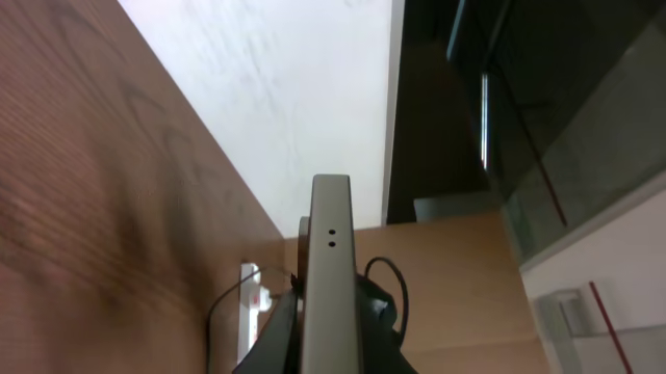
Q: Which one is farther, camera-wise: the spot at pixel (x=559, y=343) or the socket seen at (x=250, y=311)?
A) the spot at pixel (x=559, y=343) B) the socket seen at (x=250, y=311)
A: A) the spot at pixel (x=559, y=343)
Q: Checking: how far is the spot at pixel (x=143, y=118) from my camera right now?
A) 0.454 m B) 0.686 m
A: A) 0.454 m
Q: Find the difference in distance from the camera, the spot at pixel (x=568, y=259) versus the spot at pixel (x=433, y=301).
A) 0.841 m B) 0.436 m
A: A) 0.841 m
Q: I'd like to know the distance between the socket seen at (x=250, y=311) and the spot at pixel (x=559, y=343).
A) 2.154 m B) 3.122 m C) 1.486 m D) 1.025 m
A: B) 3.122 m
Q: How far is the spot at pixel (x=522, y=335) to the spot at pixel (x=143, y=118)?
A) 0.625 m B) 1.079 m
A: B) 1.079 m
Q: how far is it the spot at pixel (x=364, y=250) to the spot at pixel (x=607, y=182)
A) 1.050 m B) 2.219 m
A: A) 1.050 m
